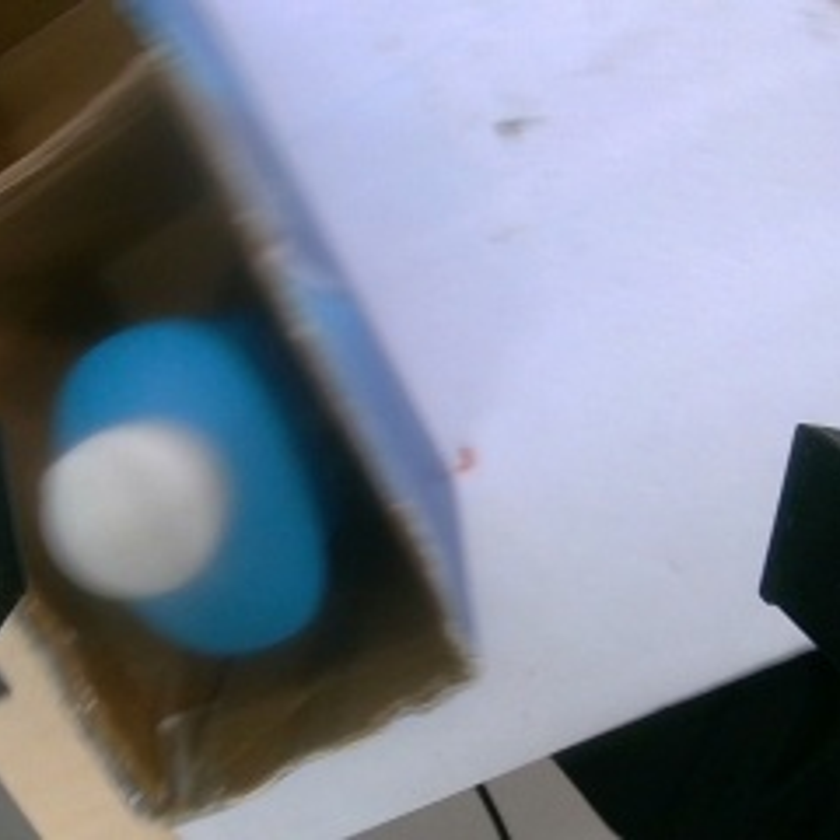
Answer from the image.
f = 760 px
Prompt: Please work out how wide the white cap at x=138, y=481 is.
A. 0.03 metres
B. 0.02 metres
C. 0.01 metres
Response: A

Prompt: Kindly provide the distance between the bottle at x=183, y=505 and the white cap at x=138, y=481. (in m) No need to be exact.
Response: 0.01 metres

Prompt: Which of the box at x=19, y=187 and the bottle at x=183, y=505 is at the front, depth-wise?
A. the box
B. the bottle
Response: B

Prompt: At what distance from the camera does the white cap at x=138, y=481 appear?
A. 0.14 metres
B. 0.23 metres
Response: A

